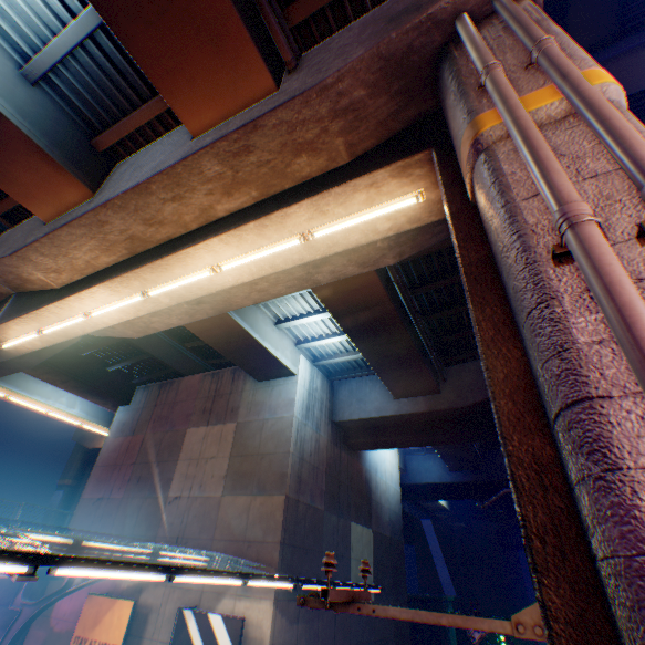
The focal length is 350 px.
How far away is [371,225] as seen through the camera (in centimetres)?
712

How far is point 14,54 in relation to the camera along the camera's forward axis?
7453 millimetres

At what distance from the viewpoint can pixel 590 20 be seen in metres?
19.0

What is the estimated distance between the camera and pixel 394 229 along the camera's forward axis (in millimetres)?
7183

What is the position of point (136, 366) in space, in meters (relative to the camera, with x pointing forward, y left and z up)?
(19.91, 10.64, -2.51)

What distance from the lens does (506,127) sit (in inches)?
142

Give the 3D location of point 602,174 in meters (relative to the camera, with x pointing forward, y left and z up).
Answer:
(3.12, -2.41, 1.28)

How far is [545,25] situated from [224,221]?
622cm

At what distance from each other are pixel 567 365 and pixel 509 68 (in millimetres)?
4043

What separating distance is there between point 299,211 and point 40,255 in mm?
7506

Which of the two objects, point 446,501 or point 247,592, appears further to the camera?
point 446,501

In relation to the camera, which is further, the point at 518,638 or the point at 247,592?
the point at 518,638

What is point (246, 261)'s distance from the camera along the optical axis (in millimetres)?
7968

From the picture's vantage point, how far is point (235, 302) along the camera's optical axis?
10.5 meters

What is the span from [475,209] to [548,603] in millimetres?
4003

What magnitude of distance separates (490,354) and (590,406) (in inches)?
49.9

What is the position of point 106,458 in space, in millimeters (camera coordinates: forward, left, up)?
(18653, 11522, -7238)

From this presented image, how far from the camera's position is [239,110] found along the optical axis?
6.79 m

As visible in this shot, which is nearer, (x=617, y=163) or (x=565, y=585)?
(x=565, y=585)

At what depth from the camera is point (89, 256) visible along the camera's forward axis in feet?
30.1

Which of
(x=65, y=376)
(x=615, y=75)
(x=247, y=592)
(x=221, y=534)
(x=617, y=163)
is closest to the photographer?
(x=617, y=163)

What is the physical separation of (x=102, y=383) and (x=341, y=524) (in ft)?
47.4

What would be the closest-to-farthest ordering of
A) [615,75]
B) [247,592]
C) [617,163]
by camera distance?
1. [617,163]
2. [247,592]
3. [615,75]
